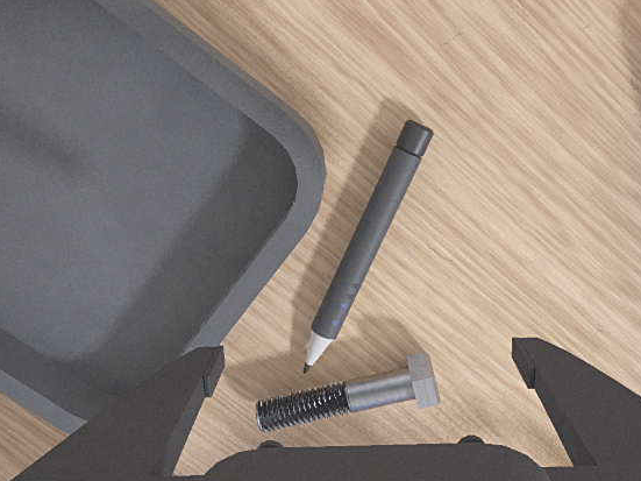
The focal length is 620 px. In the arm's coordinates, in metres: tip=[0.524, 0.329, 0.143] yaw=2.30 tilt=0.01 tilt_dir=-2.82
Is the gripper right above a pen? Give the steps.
Pen: pixel (368, 237)
Going straight down, the gripper lands at: (364, 284)
Error right in the image ≈ 0.002 m
Error up in the image ≈ 0.020 m
Image right, in the arm's axes = (cos(yaw), sin(yaw)) = (cos(2.30), sin(2.30)) = (-0.666, 0.746)
Image up, in the arm's axes = (-sin(yaw), cos(yaw)) = (-0.746, -0.666)
Move = error right × image right + error up × image up = 0.002 × (-0.666, 0.746) + 0.020 × (-0.746, -0.666) = (-0.016, -0.012) m
Target = tip + move = (0.524, 0.329) + (-0.016, -0.012) = (0.508, 0.317) m
Length of the move = √((-0.016)² + (-0.012)²) = 0.02000 m
Lined up (within 0.02 m)? 0.02000 ≥ 0.02, so no
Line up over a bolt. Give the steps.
Bolt: pixel (353, 395)
Going straight down, the gripper lands at: (364, 284)
Error right in the image ≈ -0.006 m
Error up in the image ≈ -0.036 m
Image right, in the arm's axes = (cos(yaw), sin(yaw)) = (cos(2.30), sin(2.30)) = (-0.666, 0.746)
Image up, in the arm's axes = (-sin(yaw), cos(yaw)) = (-0.746, -0.666)
Move = error right × image right + error up × image up = -0.006 × (-0.666, 0.746) + (-0.036) × (-0.746, -0.666) = (0.031, 0.019) m
Target = tip + move = (0.524, 0.329) + (0.031, 0.019) = (0.555, 0.348) m
Length of the move = √(0.031² + 0.019²) = 0.036 m
Lined up to begin with (within 0.02 m)? 0.036 ≥ 0.02, so no
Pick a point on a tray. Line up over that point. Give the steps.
Tray: pixel (119, 186)
Going straight down, the gripper lands at: (364, 284)
Error right in the image ≈ -0.082 m
Error up in the image ≈ 0.039 m
Image right, in the arm's axes = (cos(yaw), sin(yaw)) = (cos(2.30), sin(2.30)) = (-0.666, 0.746)
Image up, in the arm's axes = (-sin(yaw), cos(yaw)) = (-0.746, -0.666)
Move = error right × image right + error up × image up = -0.082 × (-0.666, 0.746) + 0.039 × (-0.746, -0.666) = (0.026, -0.087) m
Target = tip + move = (0.524, 0.329) + (0.026, -0.087) = (0.550, 0.242) m
Length of the move = √(0.026² + (-0.087)²) = 0.091 m
Lined up to begin with (within 0.02 m)? 0.091 ≥ 0.02, so no
